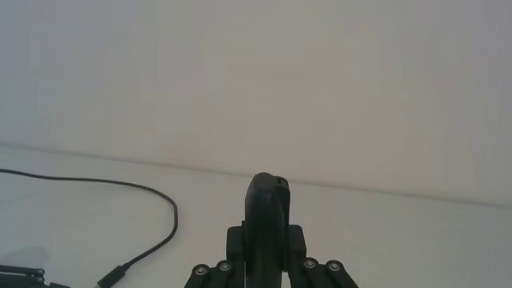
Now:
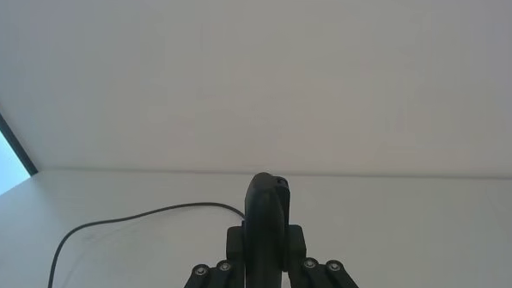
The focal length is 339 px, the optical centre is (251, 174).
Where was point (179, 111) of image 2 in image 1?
[119, 90]
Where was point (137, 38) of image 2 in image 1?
[91, 7]
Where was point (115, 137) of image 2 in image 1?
[39, 107]
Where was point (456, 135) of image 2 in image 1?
[366, 153]
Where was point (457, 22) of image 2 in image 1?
[378, 59]
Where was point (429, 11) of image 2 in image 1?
[359, 45]
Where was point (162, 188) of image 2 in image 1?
[86, 165]
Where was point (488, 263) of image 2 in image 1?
[384, 247]
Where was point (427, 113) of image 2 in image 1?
[346, 130]
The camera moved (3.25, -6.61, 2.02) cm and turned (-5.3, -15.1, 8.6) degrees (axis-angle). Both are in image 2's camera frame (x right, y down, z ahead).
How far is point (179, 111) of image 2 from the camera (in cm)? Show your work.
Same point in image 1: (119, 90)
Lens distortion: small
Without the rotation = (119, 90) rotated by (5.3, 15.1, -8.6) degrees = (200, 76)
Parallax in y = 76 - 111 = -35 px
Pixels from centre = 76 - 174 = -98 px
Depth = (focal length * move down - pixels from centre * move ahead) / parallax = (339 * (-6.61) - (-98) * 2.02) / (-35) = (-2240.79 - (-197.96)) / (-35) = -2042.83 / (-35) = 58.4 cm
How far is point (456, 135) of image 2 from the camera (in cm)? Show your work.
Same point in image 1: (366, 153)
Lens distortion: small
Without the rotation = (366, 153) rotated by (5.3, 15.1, -8.6) degrees = (472, 89)
Parallax in y = 89 - 135 = -46 px
Pixels from centre = 89 - 174 = -85 px
Depth = (focal length * move down - pixels from centre * move ahead) / parallax = (339 * (-6.61) - (-85) * 2.02) / (-46) = (-2240.79 - (-171.7)) / (-46) = -2069.09 / (-46) = 45.0 cm
